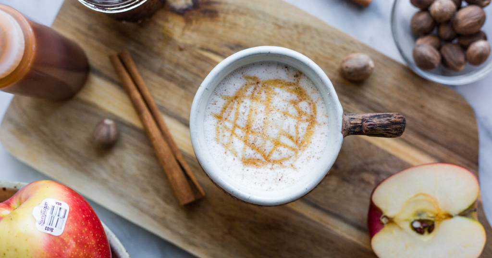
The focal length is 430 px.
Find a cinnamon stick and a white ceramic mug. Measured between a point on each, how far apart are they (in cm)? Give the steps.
Cinnamon stick: at (155, 136), depth ≈ 30.5 cm
White ceramic mug: at (334, 113), depth ≈ 25.2 cm
Difference in the image plane ≈ 11.7 cm
Depth difference = 30.5 − 25.2 = 5.3 cm
Total distance = √(difference in the image plane² + depth difference²) = √(11.7² + 5.3²) = 12.8 cm
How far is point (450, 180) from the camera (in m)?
0.296
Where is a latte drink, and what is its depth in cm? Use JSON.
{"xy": [266, 125], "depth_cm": 26.1}
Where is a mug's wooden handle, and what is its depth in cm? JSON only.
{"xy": [374, 124], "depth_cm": 24.9}
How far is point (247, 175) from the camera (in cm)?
26.1
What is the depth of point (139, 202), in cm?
30.8
